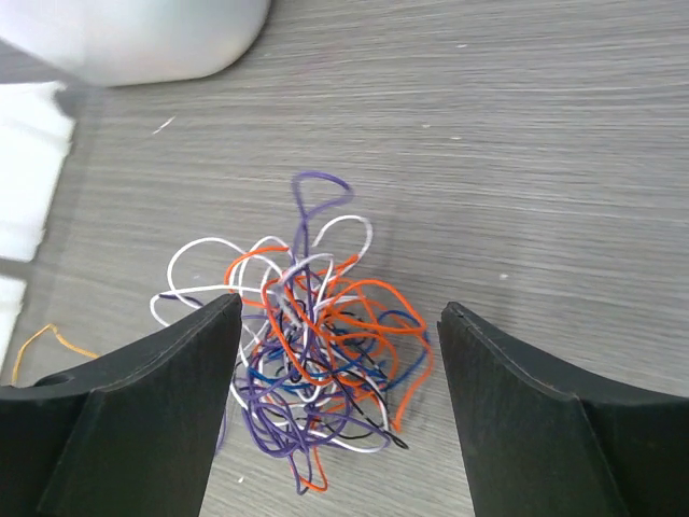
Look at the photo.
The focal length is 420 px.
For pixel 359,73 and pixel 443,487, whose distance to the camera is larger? Pixel 359,73 sits farther back.
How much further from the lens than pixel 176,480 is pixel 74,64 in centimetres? 25.3 centimeters farther.
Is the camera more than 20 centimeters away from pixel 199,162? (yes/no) Yes
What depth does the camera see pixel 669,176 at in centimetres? It's about 21.2 centimeters away.
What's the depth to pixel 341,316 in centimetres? 25.7 centimeters or so.
